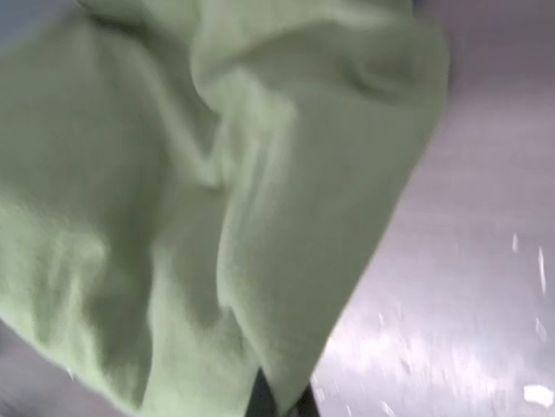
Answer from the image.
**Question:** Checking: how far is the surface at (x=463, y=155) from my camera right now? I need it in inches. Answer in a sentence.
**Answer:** The surface at (x=463, y=155) lies at roughly 7.4 in from the camera.

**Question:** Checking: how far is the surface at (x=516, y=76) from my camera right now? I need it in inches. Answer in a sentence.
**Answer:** The surface at (x=516, y=76) lies at roughly 6.7 in from the camera.

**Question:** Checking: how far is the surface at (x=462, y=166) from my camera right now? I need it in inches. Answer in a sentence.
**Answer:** The surface at (x=462, y=166) lies at roughly 7.5 in from the camera.

